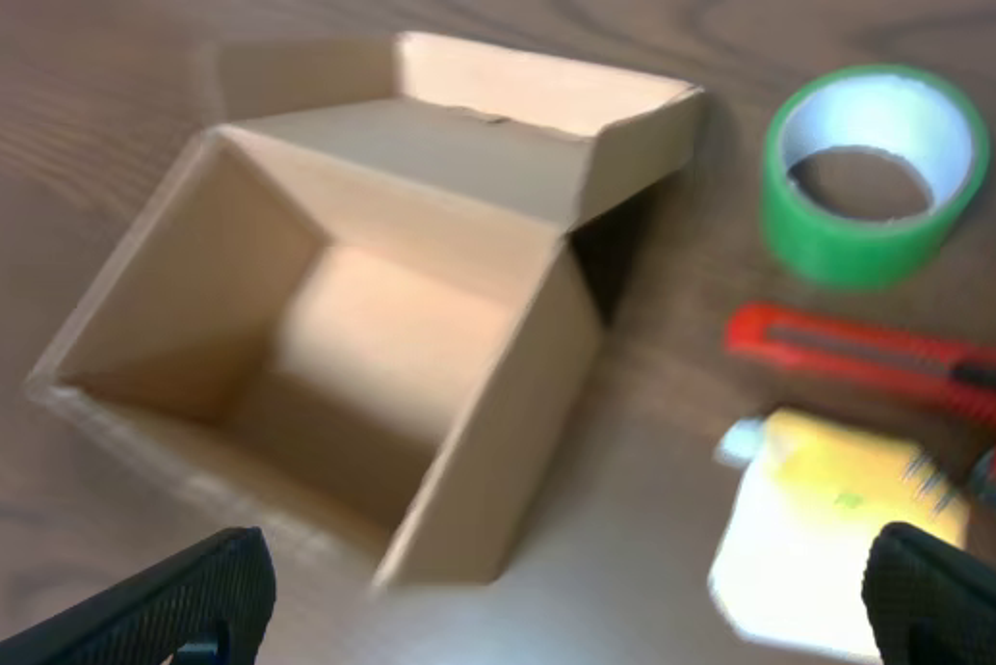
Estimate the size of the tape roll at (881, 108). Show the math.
True size ≈ 9.8 cm
Opposite edges: (876, 66), (876, 286)
Size in the image = 286 - 66 = 220 px
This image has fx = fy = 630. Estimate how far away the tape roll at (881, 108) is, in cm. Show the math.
Distance = focal length * true size / size in the image = 630 * 9.8 / 220 = 28.1 cm
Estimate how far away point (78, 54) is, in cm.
51.2
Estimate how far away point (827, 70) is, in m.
0.341
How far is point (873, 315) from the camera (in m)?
0.290
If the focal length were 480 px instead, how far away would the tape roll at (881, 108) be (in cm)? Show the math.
Distance = focal length * true size / size in the image = 480 * 9.8 / 220 = 21.4 cm
